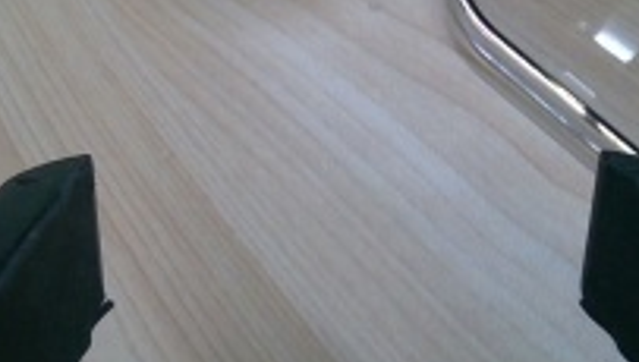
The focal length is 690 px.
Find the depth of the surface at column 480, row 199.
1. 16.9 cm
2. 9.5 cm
1.
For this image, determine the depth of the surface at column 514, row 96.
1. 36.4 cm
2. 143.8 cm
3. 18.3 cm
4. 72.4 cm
3.
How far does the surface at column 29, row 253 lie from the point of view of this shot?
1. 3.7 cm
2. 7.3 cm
2.
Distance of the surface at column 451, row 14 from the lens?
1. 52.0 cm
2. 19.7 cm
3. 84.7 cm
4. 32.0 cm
2.
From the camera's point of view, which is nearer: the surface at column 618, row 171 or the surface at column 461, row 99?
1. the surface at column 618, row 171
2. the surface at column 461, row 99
1.
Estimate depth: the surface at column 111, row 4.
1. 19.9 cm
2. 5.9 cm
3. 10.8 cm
1.
